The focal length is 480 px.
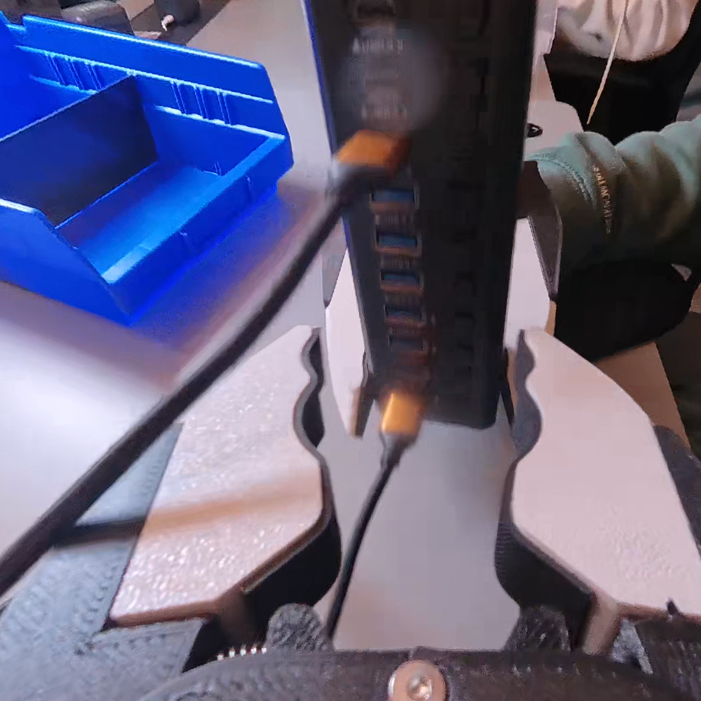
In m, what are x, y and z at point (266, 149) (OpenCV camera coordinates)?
(-0.062, -0.163, 0.410)

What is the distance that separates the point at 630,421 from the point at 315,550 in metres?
0.063

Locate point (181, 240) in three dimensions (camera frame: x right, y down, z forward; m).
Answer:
(-0.110, -0.074, 0.351)

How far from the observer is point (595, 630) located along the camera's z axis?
0.193 ft

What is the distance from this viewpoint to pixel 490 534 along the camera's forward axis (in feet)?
0.791

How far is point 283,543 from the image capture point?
0.071 m

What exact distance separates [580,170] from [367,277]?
0.246 meters

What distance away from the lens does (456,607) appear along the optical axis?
22.1cm

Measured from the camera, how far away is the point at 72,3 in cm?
295.3

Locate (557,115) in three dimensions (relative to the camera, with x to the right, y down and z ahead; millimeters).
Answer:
(246, -273, 532)

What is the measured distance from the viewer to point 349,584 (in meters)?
0.234

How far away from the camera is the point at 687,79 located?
810 mm

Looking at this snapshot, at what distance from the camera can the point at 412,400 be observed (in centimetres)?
16.9

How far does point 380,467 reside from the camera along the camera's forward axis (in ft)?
0.816
